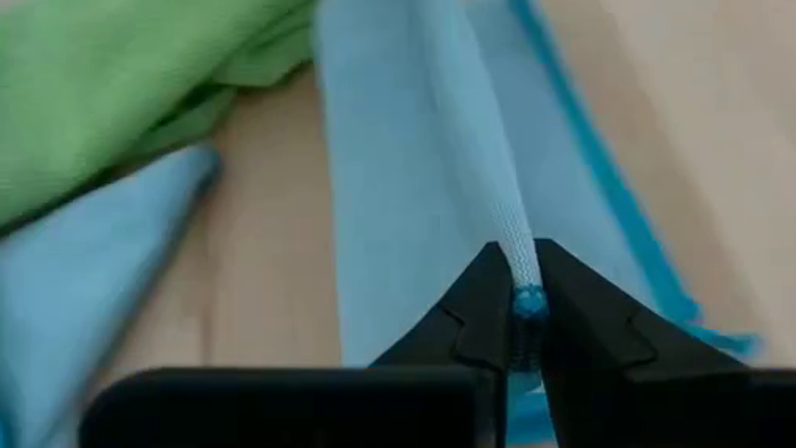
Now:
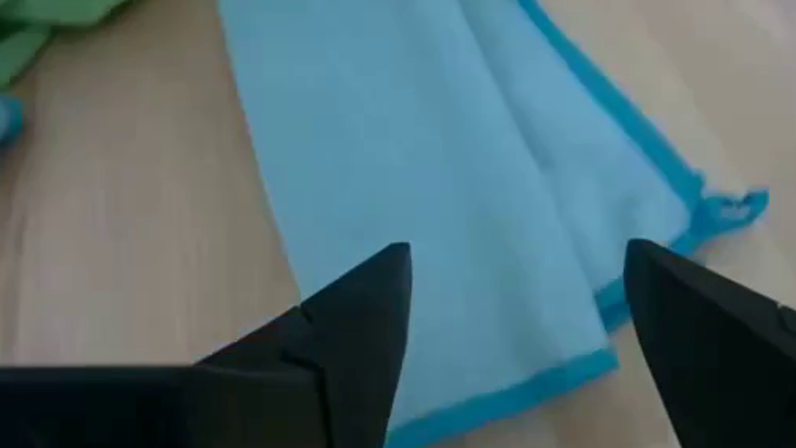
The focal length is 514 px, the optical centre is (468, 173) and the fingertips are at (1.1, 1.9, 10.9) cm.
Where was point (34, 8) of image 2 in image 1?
[231, 74]
